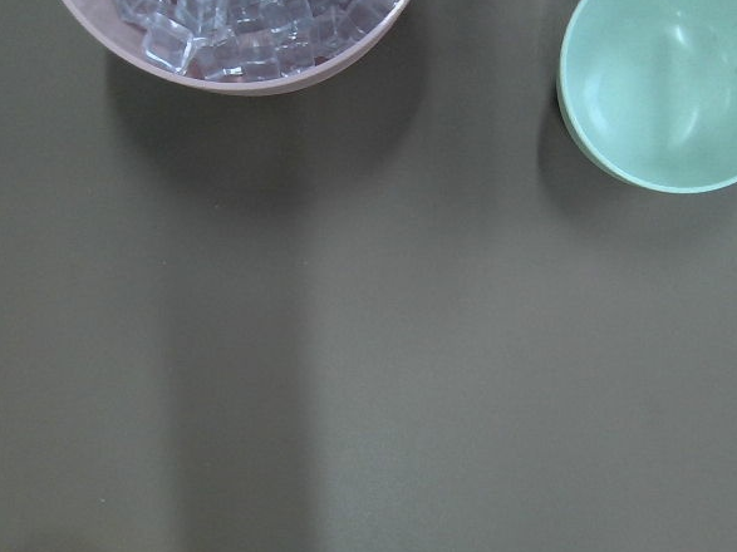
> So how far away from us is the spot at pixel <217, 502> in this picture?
Around 14.8in.
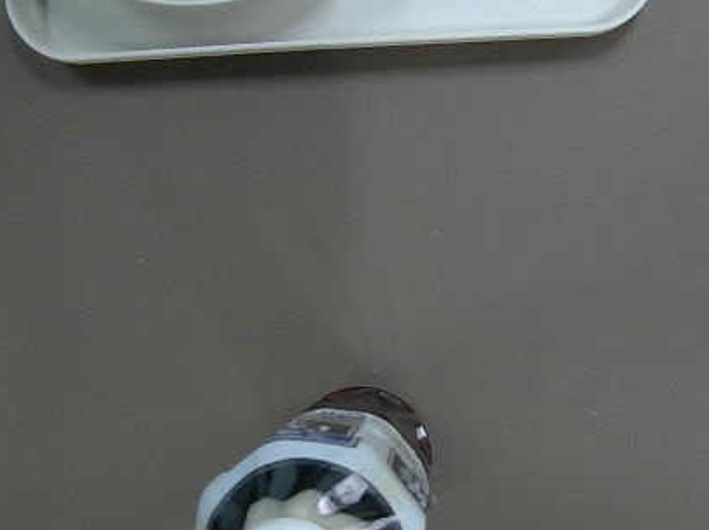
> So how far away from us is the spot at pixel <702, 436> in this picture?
Around 14.2in.
